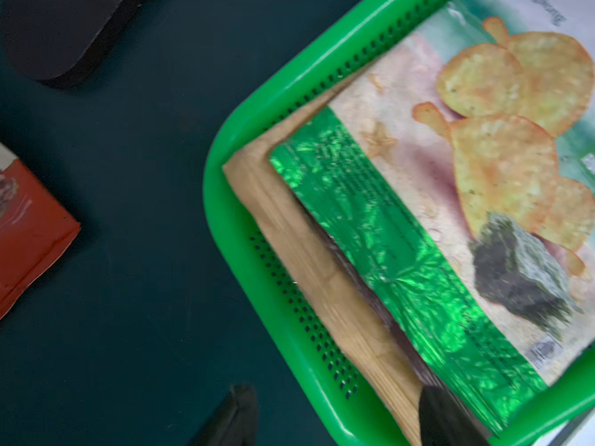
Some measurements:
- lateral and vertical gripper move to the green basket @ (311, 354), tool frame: Left 1.7 cm, down 6.6 cm.
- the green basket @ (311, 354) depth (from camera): 19.5 cm.
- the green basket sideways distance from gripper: Left 1.7 cm.
